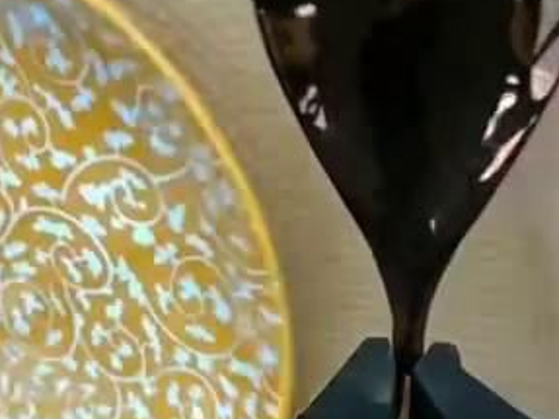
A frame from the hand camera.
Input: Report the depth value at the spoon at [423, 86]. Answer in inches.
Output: 3.5 inches
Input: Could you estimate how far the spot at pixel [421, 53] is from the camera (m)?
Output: 0.087 metres
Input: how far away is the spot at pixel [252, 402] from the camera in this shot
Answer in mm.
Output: 195 millimetres
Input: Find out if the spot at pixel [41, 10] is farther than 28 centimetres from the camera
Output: no
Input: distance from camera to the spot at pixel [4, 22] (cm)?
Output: 20.0 centimetres
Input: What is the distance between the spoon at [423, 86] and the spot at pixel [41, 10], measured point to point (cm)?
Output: 13.8 centimetres
